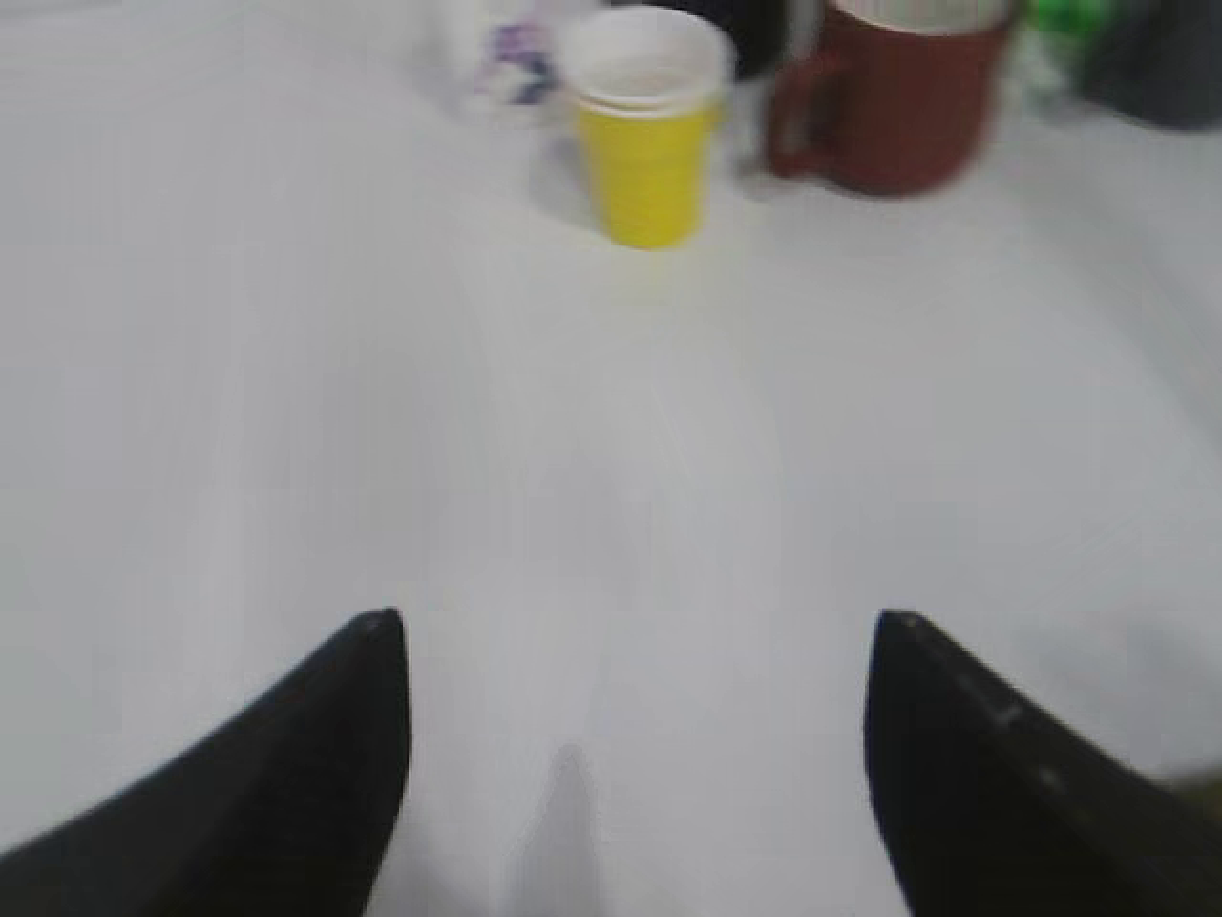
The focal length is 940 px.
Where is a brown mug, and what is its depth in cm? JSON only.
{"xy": [898, 94], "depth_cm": 41.0}
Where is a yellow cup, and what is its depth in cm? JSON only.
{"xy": [650, 121], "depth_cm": 37.4}
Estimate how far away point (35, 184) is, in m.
0.480
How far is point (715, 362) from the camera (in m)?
0.387
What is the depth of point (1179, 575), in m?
0.317
